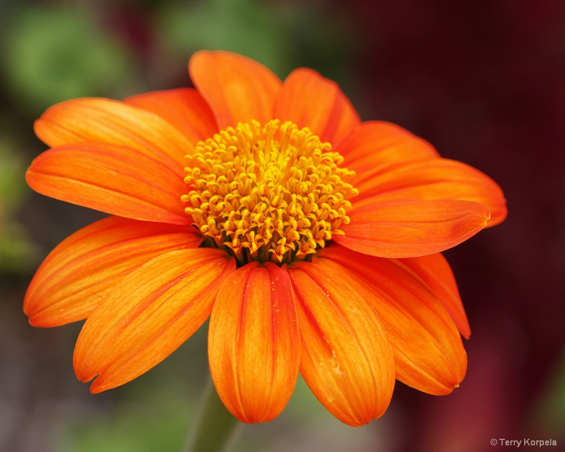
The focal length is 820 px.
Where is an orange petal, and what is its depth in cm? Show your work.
Location: (96, 265)
Edge pixels: (24, 308), (185, 227)
Apparent size = √((185 − 24)² + (308 − 227)²) = 180 px
Physical size ≈ 2.6 cm
Depth = focal length × physical size / apparent size = 820 × 2.6 / 180 = 11.8 cm
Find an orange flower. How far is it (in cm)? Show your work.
Location: (258, 241)
Edge pixels: (27, 180), (454, 285)
Apparent size = √((454 − 27)² + (285 − 180)²) = 440 px
Physical size ≈ 6.5 cm
Depth = focal length × physical size / apparent size = 820 × 6.5 / 440 = 12.1 cm
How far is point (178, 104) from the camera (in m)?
0.144
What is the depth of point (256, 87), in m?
0.145
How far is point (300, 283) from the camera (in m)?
0.116
